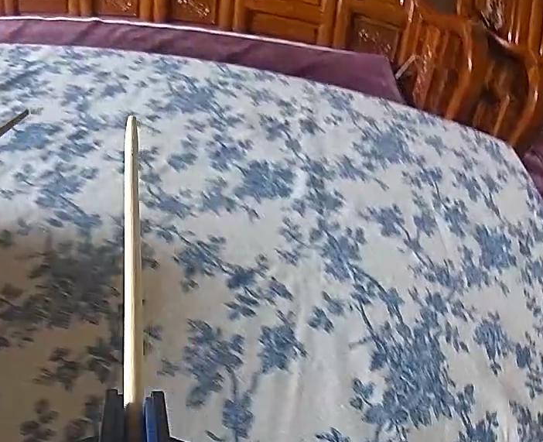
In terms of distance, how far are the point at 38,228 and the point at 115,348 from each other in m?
0.126

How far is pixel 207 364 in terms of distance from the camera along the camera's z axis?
10.24 inches

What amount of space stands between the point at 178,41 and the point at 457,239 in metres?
0.853

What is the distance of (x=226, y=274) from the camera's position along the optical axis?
0.321 metres

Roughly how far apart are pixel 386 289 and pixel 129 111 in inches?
12.57

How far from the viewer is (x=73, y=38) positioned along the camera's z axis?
1.010m

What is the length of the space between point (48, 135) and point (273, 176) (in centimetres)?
22.1

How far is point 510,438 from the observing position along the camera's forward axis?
262 mm

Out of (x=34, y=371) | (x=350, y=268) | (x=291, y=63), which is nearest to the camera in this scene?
(x=34, y=371)

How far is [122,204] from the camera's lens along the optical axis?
35.9 cm

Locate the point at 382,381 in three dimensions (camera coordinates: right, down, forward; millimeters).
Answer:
(72, 94, 278)

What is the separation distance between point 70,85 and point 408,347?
468 mm

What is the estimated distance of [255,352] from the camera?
0.275m

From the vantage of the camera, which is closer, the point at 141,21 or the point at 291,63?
the point at 291,63

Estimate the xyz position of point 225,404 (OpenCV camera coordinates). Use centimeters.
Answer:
(-2.2, 9.8, 24.2)

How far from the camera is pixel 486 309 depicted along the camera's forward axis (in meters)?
0.353

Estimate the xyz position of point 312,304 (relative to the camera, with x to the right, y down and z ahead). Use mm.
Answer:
(29, 54, 316)

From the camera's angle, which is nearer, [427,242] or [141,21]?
[427,242]

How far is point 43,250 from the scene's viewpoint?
303 mm

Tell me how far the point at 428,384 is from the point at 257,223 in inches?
6.88

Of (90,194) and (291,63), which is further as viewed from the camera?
(291,63)

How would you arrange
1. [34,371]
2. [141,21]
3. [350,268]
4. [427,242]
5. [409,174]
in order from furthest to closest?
[141,21] → [409,174] → [427,242] → [350,268] → [34,371]

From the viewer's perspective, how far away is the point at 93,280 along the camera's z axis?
0.291m
